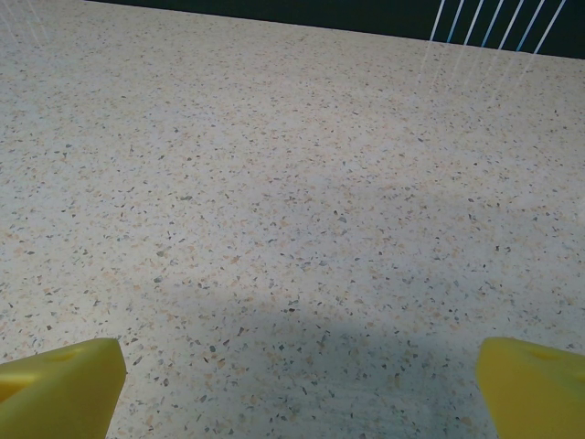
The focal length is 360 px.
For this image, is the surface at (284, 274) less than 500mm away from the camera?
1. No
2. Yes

2

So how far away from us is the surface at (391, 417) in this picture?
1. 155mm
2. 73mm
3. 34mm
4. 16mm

1

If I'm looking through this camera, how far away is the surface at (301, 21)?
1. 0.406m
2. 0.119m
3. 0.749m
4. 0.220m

1

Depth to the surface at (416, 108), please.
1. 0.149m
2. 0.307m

2

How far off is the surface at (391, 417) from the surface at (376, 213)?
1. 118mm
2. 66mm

1

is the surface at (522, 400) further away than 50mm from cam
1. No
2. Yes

2

